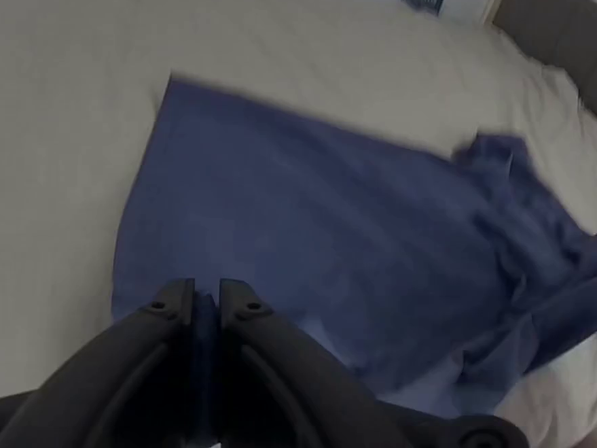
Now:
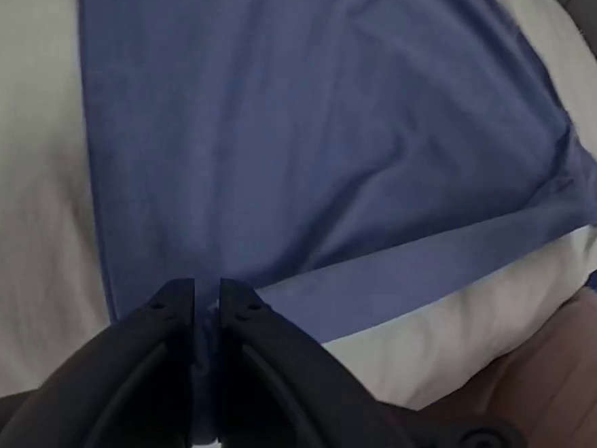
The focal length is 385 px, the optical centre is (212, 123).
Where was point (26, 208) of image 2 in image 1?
hidden
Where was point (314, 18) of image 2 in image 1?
[316, 242]
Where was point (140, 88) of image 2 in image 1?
hidden
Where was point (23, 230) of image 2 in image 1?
hidden
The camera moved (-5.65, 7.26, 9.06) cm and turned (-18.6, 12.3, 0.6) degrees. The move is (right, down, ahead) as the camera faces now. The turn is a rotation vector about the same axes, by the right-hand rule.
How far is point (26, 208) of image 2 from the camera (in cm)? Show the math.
Match in image 1: hidden, so can't triangulate
Depth: about 14.8 cm
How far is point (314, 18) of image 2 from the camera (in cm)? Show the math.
Match in image 1: (316, 242)
Lens distortion: too large to triangulate
Depth: about 27.8 cm
